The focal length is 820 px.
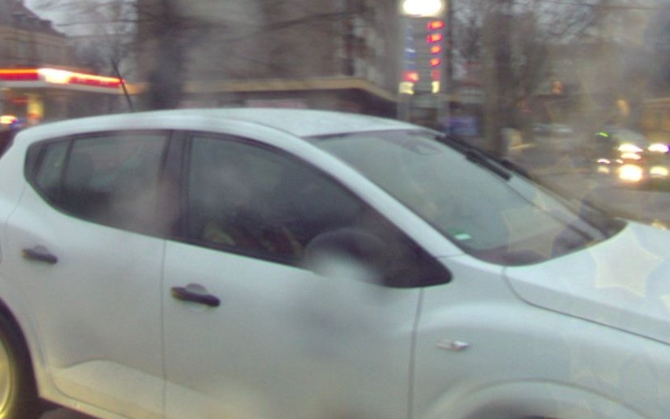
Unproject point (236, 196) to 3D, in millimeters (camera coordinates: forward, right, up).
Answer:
(4054, -489, 60)

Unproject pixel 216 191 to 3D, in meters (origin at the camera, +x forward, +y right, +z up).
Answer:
(3.96, -0.58, 0.08)

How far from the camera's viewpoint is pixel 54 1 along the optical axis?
27.1 meters

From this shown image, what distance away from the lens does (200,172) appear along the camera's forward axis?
3584 mm

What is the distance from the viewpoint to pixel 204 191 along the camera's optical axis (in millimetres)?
3997

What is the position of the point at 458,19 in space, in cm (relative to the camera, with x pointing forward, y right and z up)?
(1706, 248, 380)

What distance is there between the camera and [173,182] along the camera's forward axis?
3565 millimetres

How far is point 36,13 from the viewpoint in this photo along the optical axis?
2432cm

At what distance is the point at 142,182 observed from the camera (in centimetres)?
368

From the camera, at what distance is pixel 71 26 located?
28.0 meters

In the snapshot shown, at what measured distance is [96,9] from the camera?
28141 mm

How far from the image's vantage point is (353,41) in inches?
682
